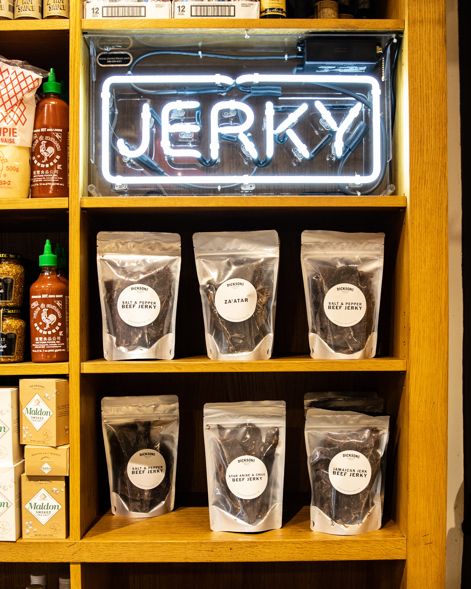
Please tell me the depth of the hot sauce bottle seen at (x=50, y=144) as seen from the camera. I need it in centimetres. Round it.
roughly 103 centimetres

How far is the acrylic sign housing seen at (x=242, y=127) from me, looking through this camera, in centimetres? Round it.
roughly 105 centimetres

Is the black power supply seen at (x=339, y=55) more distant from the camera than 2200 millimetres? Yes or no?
no

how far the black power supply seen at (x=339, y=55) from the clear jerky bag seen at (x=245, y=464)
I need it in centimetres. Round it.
roughly 73 centimetres

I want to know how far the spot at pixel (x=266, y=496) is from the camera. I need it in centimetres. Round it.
roughly 102 centimetres

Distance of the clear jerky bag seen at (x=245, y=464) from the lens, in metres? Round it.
roughly 1.02 metres

